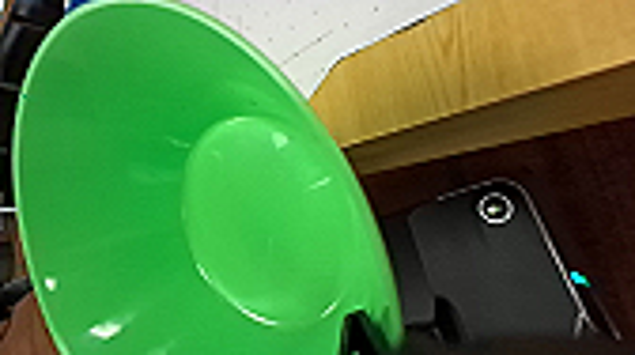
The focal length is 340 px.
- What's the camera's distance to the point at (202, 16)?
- ~0.107 metres
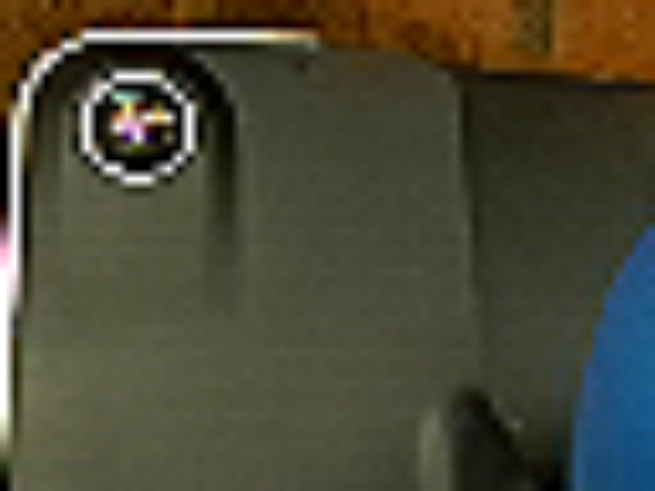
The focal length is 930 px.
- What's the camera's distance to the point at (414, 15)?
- ~0.827 metres
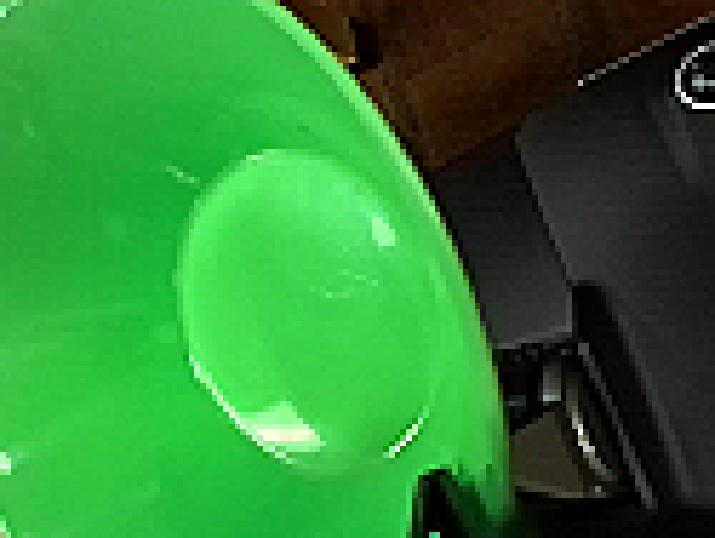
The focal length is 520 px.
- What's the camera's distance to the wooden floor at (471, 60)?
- ~0.825 metres
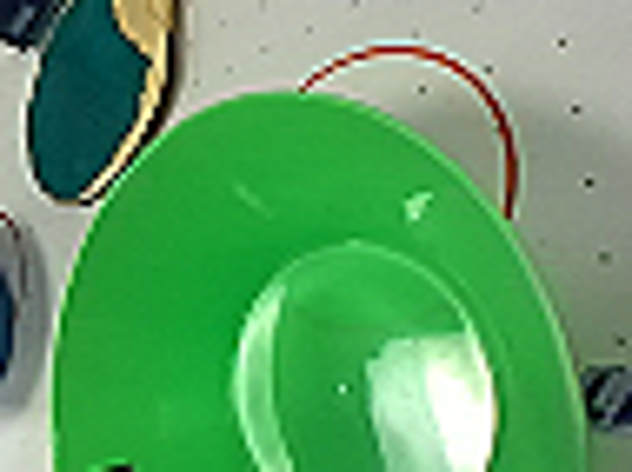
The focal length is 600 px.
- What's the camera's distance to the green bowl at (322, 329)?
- ~0.259 metres
